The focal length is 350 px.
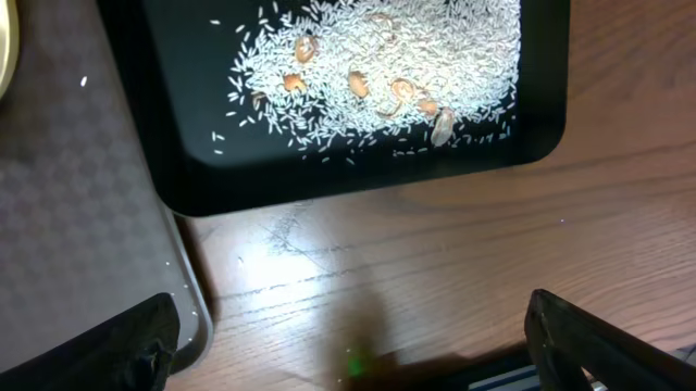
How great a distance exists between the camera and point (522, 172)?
28.9 cm

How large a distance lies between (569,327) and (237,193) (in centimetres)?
22.5

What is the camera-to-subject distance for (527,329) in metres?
0.096

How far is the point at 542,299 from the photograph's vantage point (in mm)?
89

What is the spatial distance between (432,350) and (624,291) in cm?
19.4

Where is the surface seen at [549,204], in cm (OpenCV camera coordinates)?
(17.5, 0.9, 30.0)

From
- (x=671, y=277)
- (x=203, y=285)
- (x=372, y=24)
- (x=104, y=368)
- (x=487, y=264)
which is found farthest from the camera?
(x=671, y=277)

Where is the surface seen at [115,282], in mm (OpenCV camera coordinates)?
(-180, 70, 276)

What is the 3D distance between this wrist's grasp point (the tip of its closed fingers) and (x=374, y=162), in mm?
186

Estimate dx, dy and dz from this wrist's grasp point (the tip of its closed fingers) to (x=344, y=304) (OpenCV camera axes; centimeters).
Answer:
(0.0, 6.2, 21.2)

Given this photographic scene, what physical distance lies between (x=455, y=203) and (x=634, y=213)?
16.9 centimetres

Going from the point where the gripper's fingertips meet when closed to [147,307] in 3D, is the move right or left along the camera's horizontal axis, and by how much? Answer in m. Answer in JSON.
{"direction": "left", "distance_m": 0.046}

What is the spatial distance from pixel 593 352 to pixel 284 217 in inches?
9.09

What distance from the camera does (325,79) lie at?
248 millimetres

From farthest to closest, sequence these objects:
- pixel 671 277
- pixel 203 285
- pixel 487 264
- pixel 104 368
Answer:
pixel 671 277
pixel 487 264
pixel 203 285
pixel 104 368

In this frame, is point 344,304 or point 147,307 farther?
point 344,304

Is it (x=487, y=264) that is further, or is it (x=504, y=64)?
(x=487, y=264)

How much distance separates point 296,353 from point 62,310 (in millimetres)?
192

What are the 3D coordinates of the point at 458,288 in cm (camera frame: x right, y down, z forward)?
(10.1, 8.5, 31.5)

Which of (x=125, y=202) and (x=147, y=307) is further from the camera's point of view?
(x=125, y=202)

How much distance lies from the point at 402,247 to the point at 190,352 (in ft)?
0.657

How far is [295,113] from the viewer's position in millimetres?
253

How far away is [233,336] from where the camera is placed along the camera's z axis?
30.4 cm

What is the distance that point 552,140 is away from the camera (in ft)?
0.791

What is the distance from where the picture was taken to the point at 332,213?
28.2cm

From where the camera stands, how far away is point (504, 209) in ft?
0.973

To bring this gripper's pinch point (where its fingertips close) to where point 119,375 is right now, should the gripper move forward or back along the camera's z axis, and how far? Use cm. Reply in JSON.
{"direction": "back", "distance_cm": 2.1}
